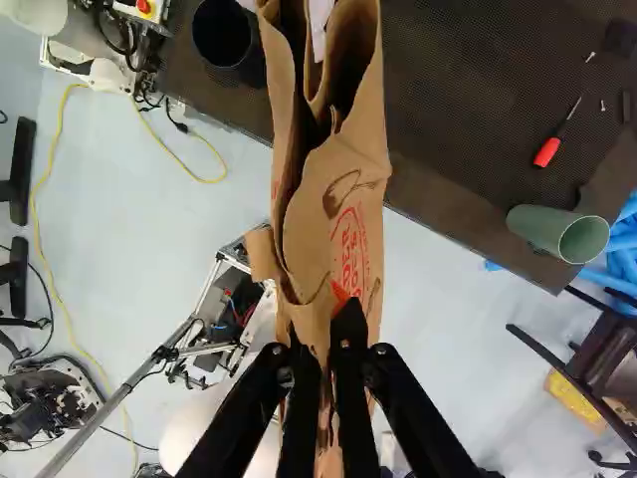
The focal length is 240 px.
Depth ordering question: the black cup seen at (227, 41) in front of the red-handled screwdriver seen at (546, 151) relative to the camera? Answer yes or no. yes
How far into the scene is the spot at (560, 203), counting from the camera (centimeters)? 54.4
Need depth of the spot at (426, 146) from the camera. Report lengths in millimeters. 523
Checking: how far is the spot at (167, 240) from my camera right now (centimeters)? 129.2
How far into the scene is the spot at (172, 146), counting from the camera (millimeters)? 1142
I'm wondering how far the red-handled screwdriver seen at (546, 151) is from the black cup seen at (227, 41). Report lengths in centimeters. 66.4
